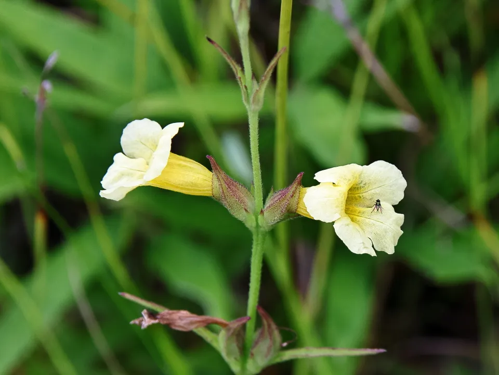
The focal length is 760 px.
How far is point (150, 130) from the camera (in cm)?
17.9
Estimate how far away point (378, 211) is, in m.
0.17
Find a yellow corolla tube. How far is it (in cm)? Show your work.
Location: (153, 163)
Edge pixels: (114, 158), (211, 174)
Size in the image = sqrt((211 - 114)^2 + (174 - 158)^2) = 98 px
Real size ≈ 2.3 cm
Distance from the camera = focal length * real size / size in the image = 760 * 2.3 / 98 = 17.8 cm
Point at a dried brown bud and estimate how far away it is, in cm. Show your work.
Location: (178, 320)
Edge pixels: (132, 320), (227, 322)
Size in the image = sqrt((227 - 132)^2 + (322 - 320)^2) = 95 px
Real size ≈ 2.2 cm
Distance from the camera = focal length * real size / size in the image = 760 * 2.2 / 95 = 17.6 cm
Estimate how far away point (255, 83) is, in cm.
16.2
